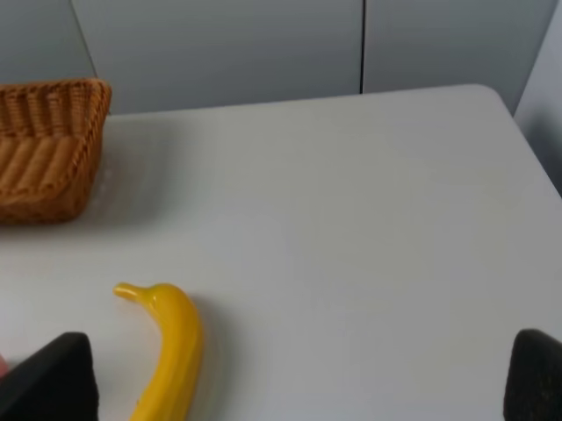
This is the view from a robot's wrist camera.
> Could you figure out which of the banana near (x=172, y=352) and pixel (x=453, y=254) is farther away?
Pixel (x=453, y=254).
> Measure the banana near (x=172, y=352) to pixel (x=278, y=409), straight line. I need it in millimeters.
The distance is about 91 millimeters.
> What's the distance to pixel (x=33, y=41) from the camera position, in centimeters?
71.4 centimeters.
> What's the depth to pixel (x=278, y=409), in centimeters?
Depth: 40.6 centimeters.
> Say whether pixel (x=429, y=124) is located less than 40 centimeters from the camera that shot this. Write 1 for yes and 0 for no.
0
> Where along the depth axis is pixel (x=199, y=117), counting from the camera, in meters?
0.661 meters, roughly.
